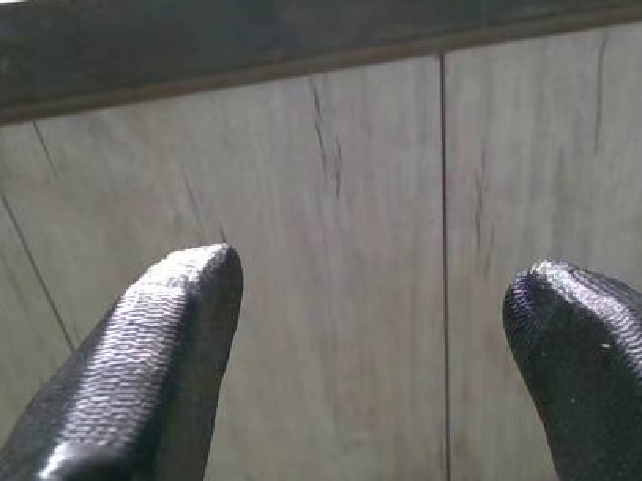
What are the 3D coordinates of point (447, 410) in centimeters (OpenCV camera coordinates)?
(15.6, 21.0, 80.0)

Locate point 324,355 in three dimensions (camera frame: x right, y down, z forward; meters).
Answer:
(0.004, 0.126, 0.713)

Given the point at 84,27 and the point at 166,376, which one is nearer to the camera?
the point at 166,376

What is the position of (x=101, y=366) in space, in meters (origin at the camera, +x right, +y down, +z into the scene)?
(-0.022, 0.013, 0.066)

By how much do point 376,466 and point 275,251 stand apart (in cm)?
38.1

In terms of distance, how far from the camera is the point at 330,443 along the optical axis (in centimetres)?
80.7

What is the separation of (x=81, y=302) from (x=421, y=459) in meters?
0.486

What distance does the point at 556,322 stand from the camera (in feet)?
0.290

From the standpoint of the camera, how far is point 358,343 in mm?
708

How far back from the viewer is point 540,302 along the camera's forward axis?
9.4cm

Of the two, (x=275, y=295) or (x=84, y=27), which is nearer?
(x=84, y=27)

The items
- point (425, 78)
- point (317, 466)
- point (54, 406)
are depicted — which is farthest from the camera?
point (317, 466)

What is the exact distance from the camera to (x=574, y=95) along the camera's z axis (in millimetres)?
564

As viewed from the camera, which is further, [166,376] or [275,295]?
[275,295]

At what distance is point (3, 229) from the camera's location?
0.570 m

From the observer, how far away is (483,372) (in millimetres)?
766

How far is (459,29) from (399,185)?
0.152 metres

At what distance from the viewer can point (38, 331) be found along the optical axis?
25.32 inches

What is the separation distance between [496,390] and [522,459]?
0.544ft

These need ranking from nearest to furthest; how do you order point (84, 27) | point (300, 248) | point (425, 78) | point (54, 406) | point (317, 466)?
point (54, 406)
point (84, 27)
point (425, 78)
point (300, 248)
point (317, 466)

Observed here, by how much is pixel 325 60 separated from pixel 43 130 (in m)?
0.234

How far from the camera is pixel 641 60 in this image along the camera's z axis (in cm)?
55.4

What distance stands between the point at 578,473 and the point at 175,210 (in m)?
0.527
